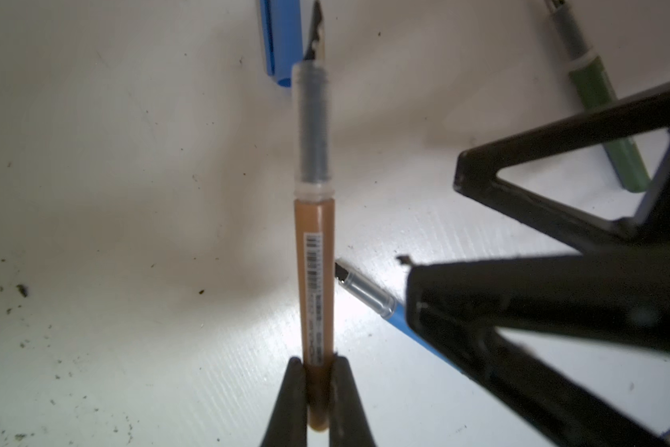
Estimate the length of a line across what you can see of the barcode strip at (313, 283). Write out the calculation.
Physical size ≈ 4.1 cm
Endpoints: (313, 232), (314, 364)
Apparent size = √((314 − 313)² + (364 − 232)²) = 132 px
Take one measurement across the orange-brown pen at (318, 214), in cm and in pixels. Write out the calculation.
Physical size ≈ 1.1 cm
Endpoints: (295, 215), (334, 214)
Apparent size = √((334 − 295)² + (215 − 214)²) = 39 px
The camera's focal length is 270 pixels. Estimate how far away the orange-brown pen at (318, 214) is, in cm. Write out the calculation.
Depth = focal length × physical size / apparent size = 270 × 1.1 / 39 = 7.6 cm
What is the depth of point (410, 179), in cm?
14.0
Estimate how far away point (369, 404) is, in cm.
15.4
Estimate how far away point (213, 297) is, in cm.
13.4
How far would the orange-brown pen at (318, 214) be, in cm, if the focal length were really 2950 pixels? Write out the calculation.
Depth = focal length × physical size / apparent size = 2950 × 1.1 / 39 = 83.2 cm
